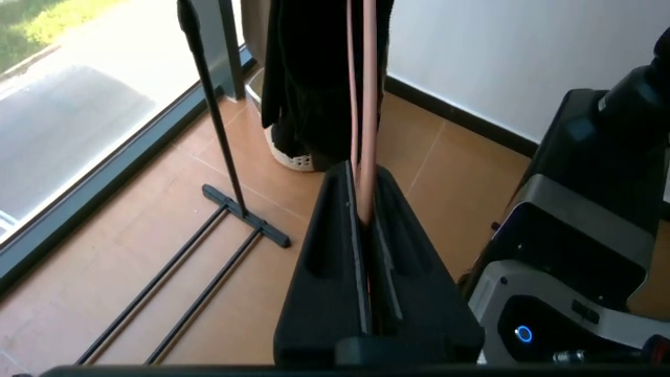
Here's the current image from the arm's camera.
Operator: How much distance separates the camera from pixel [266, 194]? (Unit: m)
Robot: 1.31 meters
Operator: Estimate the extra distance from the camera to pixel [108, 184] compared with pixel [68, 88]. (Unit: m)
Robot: 0.19 meters
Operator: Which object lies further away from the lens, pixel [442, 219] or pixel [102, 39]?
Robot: Pixel [442, 219]
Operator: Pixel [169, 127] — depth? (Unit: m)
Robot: 1.38 meters
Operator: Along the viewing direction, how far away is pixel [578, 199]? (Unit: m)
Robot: 0.40 meters
